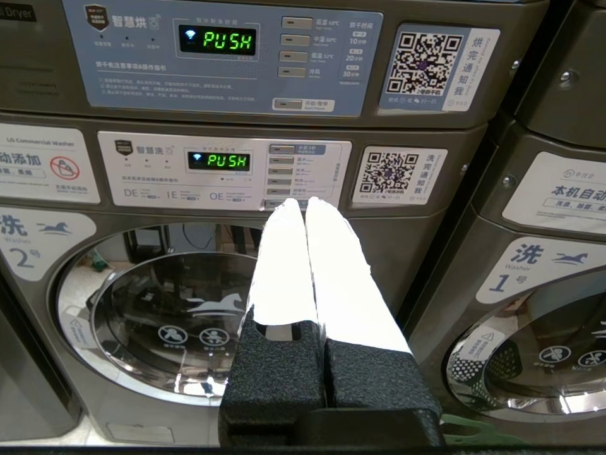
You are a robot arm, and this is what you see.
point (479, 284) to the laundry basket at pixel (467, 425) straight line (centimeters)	45.3
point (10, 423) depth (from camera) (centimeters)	96.7
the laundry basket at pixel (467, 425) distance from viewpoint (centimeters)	93.7
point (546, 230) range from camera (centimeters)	58.2
